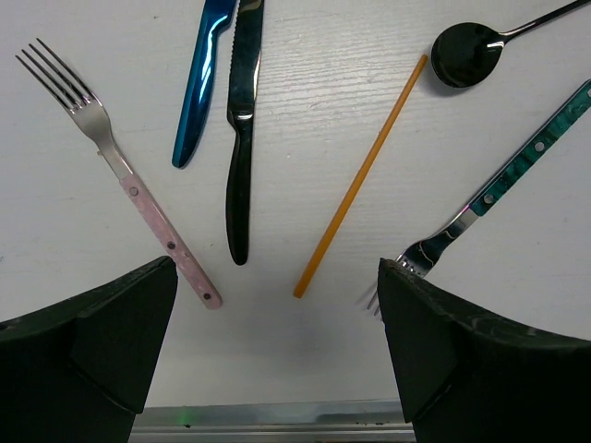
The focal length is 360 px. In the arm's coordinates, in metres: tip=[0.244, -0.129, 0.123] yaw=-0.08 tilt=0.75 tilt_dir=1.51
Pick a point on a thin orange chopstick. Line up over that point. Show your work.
Thin orange chopstick: at (331, 231)
Spot straight below the gripper: (285, 226)
Gap right in the picture: about 0.033 m
Gap up in the picture: about -0.003 m
Picture right, in the arm's axes = (cos(yaw), sin(yaw)) = (cos(-0.08), sin(-0.08)) = (0.997, -0.080)
Picture up, in the arm's axes = (-sin(yaw), cos(yaw)) = (0.080, 0.997)
Move = gap right * picture right + gap up * picture up = 0.033 * (0.997, -0.080) + (-0.003) * (0.080, 0.997) = (0.033, -0.006) m
Target = tip + move = (0.244, -0.129) + (0.033, -0.006) = (0.277, -0.135) m
Length of the move = sqrt(0.033^2 + (-0.006)^2) = 0.034 m
Lined up already (within 0.02 m)? 0.034 >= 0.02, so no
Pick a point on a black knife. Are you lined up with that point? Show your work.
Black knife: at (245, 66)
Spot straight below the gripper: (285, 226)
Gap right in the picture: about -0.027 m
Gap up in the picture: about 0.110 m
Picture right, in the arm's axes = (cos(yaw), sin(yaw)) = (cos(-0.08), sin(-0.08)) = (0.997, -0.080)
Picture up, in the arm's axes = (-sin(yaw), cos(yaw)) = (0.080, 0.997)
Move = gap right * picture right + gap up * picture up = -0.027 * (0.997, -0.080) + 0.110 * (0.080, 0.997) = (-0.018, 0.112) m
Target = tip + move = (0.244, -0.129) + (-0.018, 0.112) = (0.226, -0.017) m
Length of the move = sqrt((-0.018)^2 + 0.112^2) = 0.113 m
Lined up (within 0.02 m)? 0.113 >= 0.02, so no
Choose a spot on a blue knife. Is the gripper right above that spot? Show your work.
Blue knife: at (216, 17)
Spot straight below the gripper: (285, 226)
Gap right in the picture: about -0.044 m
Gap up in the picture: about 0.141 m
Picture right, in the arm's axes = (cos(yaw), sin(yaw)) = (cos(-0.08), sin(-0.08)) = (0.997, -0.080)
Picture up, in the arm's axes = (-sin(yaw), cos(yaw)) = (0.080, 0.997)
Move = gap right * picture right + gap up * picture up = -0.044 * (0.997, -0.080) + 0.141 * (0.080, 0.997) = (-0.033, 0.144) m
Target = tip + move = (0.244, -0.129) + (-0.033, 0.144) = (0.211, 0.015) m
Length of the move = sqrt((-0.033)^2 + 0.144^2) = 0.148 m
Lined up (within 0.02 m)? 0.148 >= 0.02, so no
